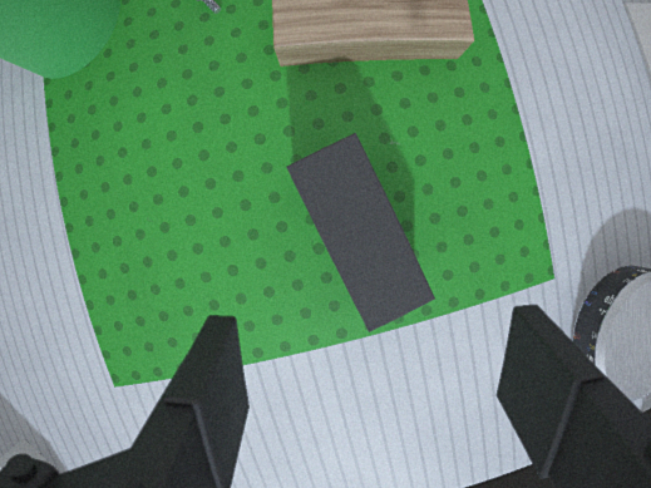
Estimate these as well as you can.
**Between the box at (361,232) and the block at (370,16), how far is it, in m? No need to be exact. Number only.**
0.11

**What distance is the box at (361,232) from the camera at, in m? No need to be exact. Number only.**
0.18

**How far off is pixel (463,21) from whoever took this picture, in m? No need to be exact. Number only.**
0.18

**Need the farther of the can at (634,328) and the mug at (35,0) from the camera.**
can

**The block at (370,16) vs pixel (187,196), which is nearer the lens?**
block at (370,16)

